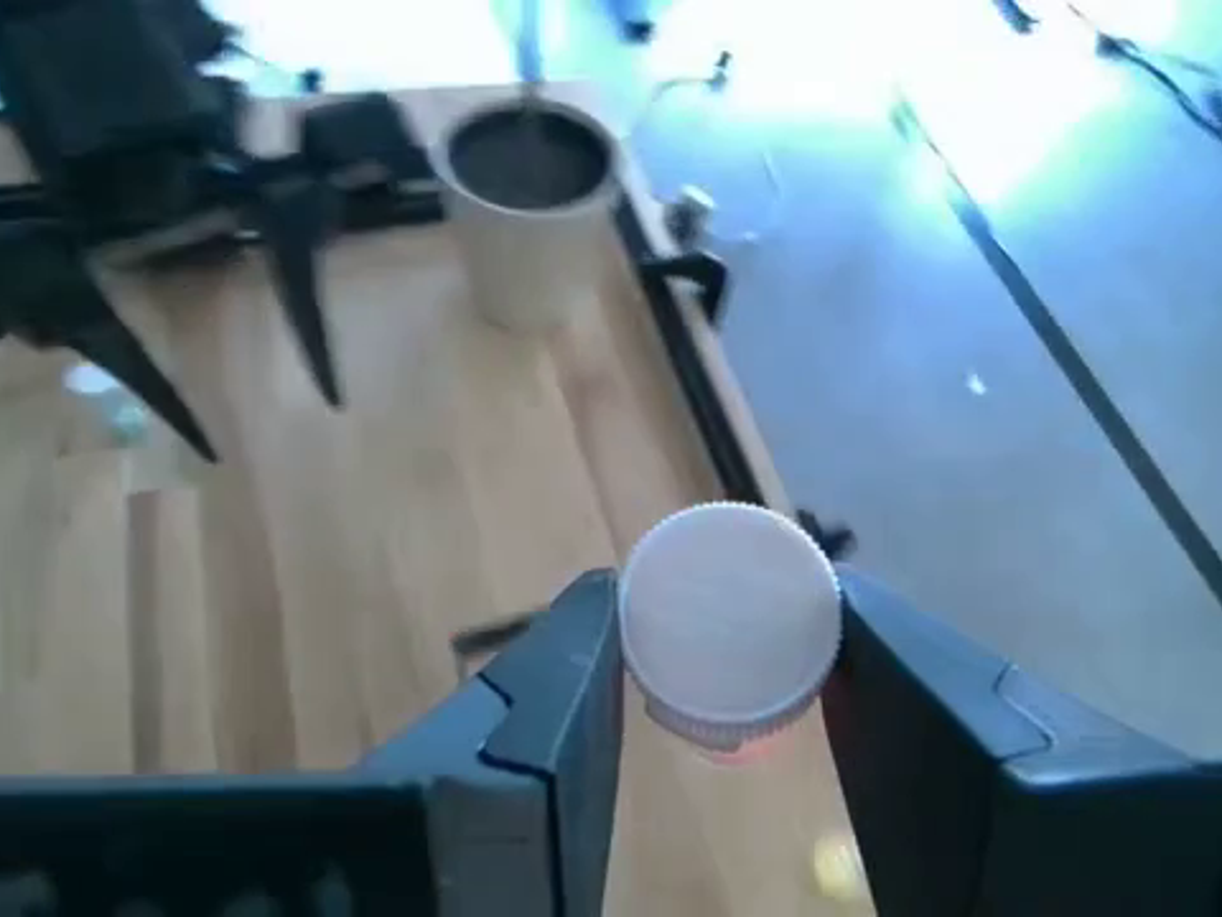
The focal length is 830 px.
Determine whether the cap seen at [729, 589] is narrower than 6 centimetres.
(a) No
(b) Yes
(b) Yes
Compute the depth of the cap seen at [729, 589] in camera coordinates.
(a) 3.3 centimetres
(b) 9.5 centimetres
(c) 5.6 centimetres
(b) 9.5 centimetres
